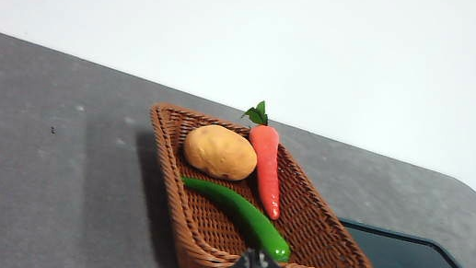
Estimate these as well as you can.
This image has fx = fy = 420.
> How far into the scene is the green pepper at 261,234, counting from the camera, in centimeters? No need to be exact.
Estimated at 41cm.
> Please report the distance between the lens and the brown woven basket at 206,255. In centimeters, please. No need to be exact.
Maybe 30cm.
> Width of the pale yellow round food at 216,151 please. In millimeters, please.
Just about 59mm.
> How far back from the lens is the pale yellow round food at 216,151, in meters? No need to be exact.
Maybe 0.49m.
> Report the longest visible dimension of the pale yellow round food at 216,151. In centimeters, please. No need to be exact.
Roughly 9cm at its longest.
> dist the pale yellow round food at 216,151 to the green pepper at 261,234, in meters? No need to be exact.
Roughly 0.13m in a straight line.
